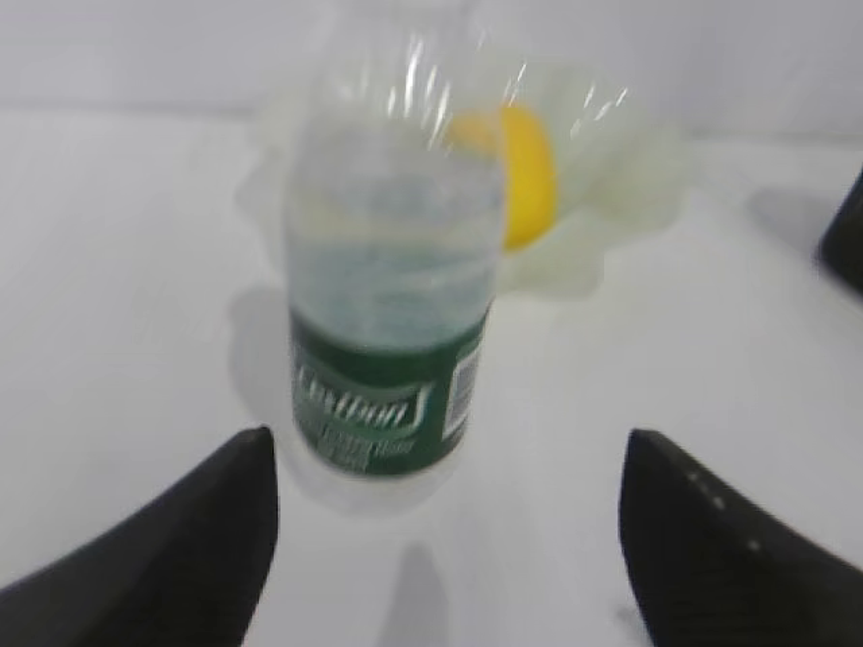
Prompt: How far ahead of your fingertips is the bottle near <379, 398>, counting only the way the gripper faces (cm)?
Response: 5.8 cm along the approach axis.

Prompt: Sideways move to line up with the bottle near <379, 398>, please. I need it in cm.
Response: About 1.7 cm to the left, I think.

